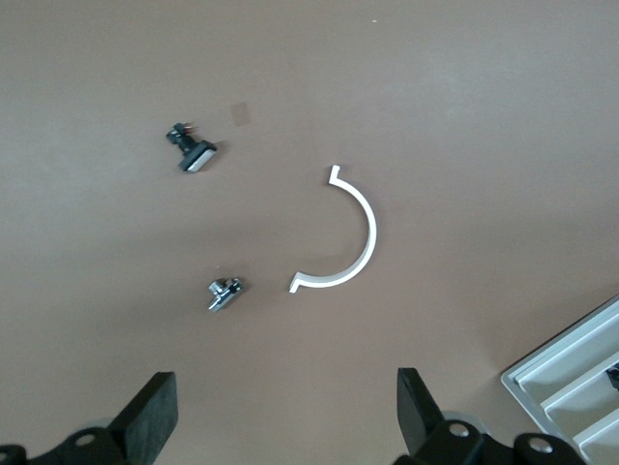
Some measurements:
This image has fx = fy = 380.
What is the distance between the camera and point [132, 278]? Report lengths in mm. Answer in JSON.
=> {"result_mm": 568}
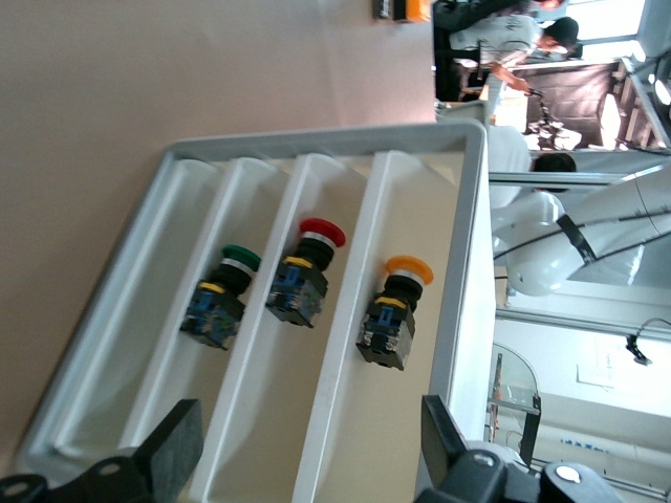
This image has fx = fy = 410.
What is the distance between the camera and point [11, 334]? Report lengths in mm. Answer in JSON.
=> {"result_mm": 278}
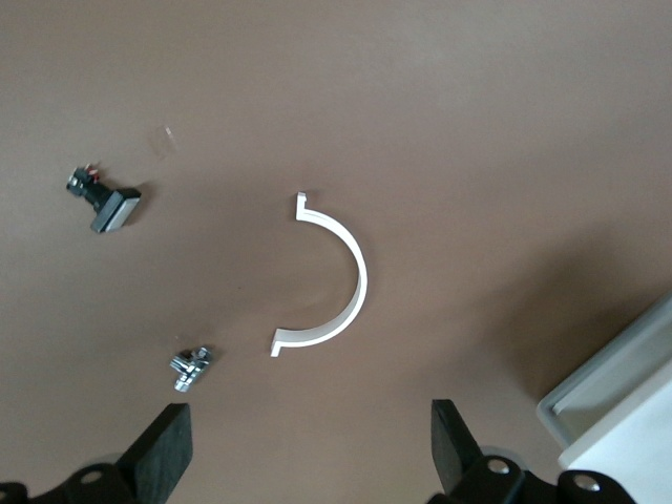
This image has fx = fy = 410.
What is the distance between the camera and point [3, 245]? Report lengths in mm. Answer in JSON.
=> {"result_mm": 434}
